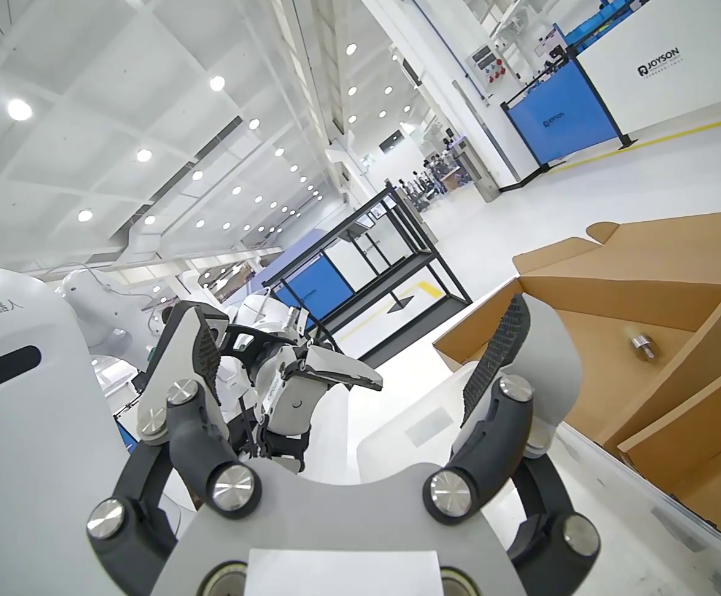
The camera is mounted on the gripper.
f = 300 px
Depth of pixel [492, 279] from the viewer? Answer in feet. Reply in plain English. Pixel [492, 279] appears at a camera distance of 7.8 ft.
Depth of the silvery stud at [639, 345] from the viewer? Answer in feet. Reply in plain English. The silvery stud at [639, 345] appears at a camera distance of 1.1 ft.
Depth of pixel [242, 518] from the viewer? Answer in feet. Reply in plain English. Pixel [242, 518] appears at a camera distance of 0.2 ft.
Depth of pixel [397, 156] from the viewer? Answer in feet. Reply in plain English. Pixel [397, 156] appears at a camera distance of 17.5 ft.
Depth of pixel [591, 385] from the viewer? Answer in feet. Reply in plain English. Pixel [591, 385] appears at a camera distance of 1.2 ft.
